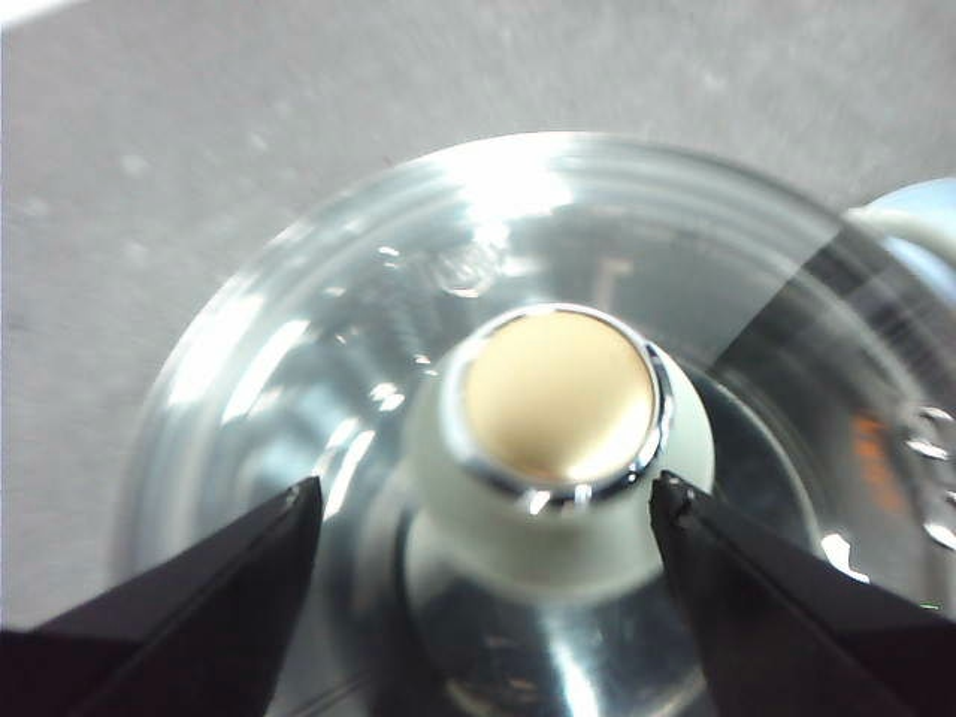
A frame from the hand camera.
Estimate the left/right move needed to align the gripper with the lid at (x=811, y=344). In inches, please.
4.3 inches right

Determine if the end effector, advanced 8.6 inches along its pointing direction, would still be short of the lid at (x=811, y=344).
No

